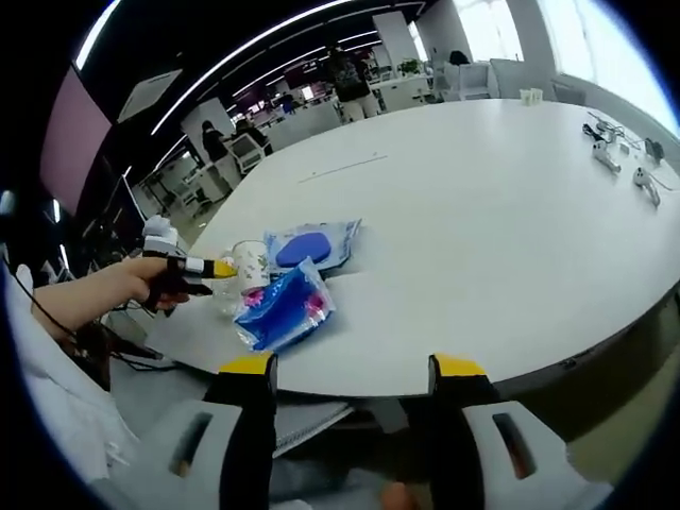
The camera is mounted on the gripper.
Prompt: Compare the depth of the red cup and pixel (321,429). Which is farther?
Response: I don't see any red cup in this image.

Prompt: Distance from camera to the table located at (478,211): does it exceed 100 mm?
Response: yes

Prompt: Locate the cup with one point.
Response: (252,267)

Prompt: How far does pixel (522,336) lie from the point of view of this shot?
Response: 181 mm

Prompt: Ranking pixel (417,295) and pixel (177,326) by distance from the camera, which comes out farther?
Response: pixel (177,326)

